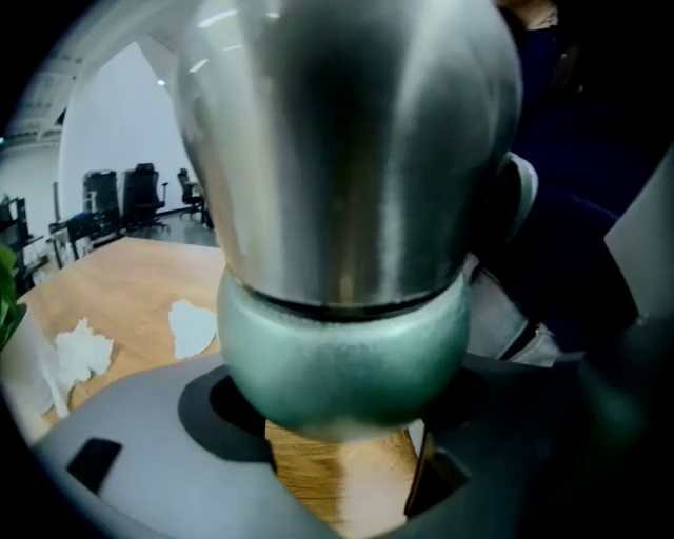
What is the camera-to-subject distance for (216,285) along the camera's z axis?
272 mm

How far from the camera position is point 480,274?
9.6 cm

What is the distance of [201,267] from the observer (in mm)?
314

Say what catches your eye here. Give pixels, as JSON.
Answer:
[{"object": "lid", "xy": [348, 147]}]

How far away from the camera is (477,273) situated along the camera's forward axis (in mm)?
98

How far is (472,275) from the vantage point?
102mm
